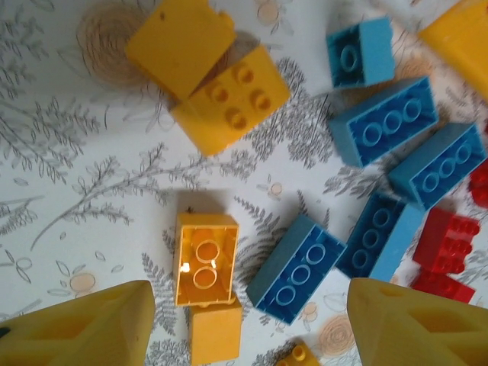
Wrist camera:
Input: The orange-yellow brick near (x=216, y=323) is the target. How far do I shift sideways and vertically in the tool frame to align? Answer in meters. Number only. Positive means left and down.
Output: +0.021, +0.085
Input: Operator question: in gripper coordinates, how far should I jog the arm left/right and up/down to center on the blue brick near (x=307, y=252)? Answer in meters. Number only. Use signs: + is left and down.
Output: -0.035, +0.046
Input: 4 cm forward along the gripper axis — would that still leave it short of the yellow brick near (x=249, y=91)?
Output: yes
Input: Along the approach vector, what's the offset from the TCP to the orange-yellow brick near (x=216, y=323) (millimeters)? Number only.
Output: 57
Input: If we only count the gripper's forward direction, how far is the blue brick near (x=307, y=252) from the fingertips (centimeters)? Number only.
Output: 7.7
